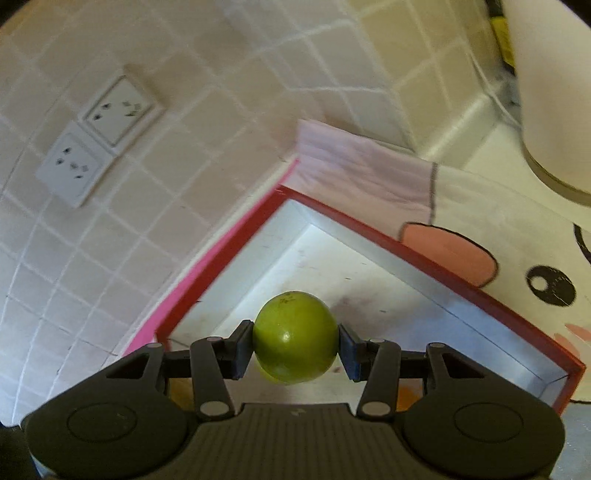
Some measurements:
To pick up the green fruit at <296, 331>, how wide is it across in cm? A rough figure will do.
4
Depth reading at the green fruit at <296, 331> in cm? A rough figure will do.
12
